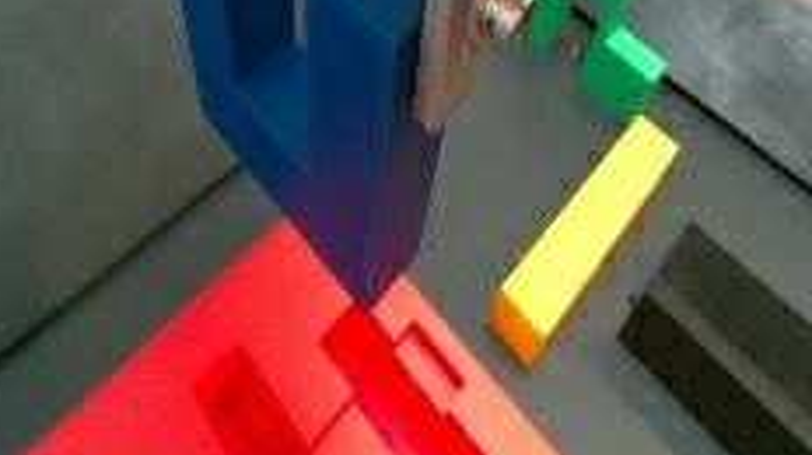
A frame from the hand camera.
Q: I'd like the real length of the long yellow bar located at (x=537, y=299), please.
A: Around 20.2 centimeters
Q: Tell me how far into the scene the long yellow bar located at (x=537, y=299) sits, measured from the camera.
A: Around 36.9 centimeters
